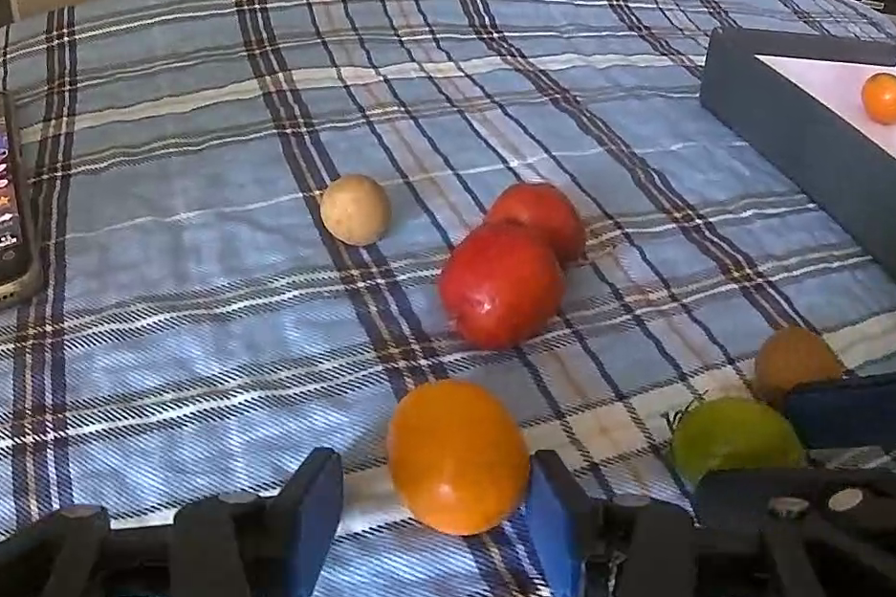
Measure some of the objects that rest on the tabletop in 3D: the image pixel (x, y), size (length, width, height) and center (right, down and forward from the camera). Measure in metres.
- red tomato: [500, 286], [0.028, 0.027, 0.028], [0.014, 0.001, 0.198] m

